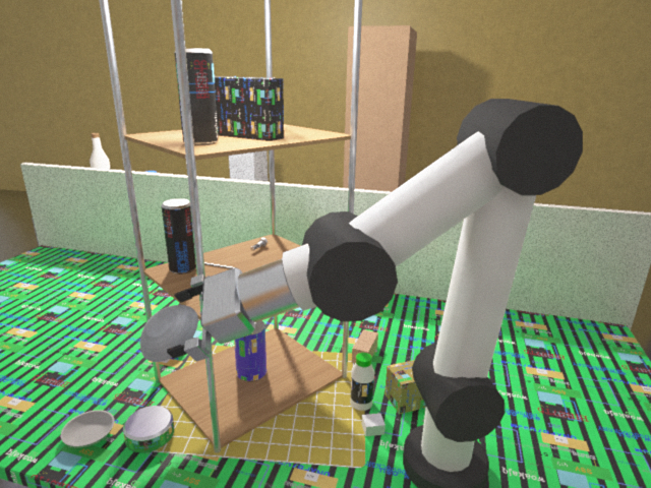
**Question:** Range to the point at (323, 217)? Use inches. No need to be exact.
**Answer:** roughly 24 inches

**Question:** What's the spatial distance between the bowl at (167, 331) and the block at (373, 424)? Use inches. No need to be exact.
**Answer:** roughly 17 inches

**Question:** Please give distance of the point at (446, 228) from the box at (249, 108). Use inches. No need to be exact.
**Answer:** roughly 15 inches

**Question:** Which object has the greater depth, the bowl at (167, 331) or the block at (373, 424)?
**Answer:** the block

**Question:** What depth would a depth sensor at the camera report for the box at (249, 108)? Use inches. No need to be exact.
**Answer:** roughly 28 inches

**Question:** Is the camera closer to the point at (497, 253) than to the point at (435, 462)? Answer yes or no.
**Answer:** yes

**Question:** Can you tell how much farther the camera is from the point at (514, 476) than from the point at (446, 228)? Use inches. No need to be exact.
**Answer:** roughly 8 inches

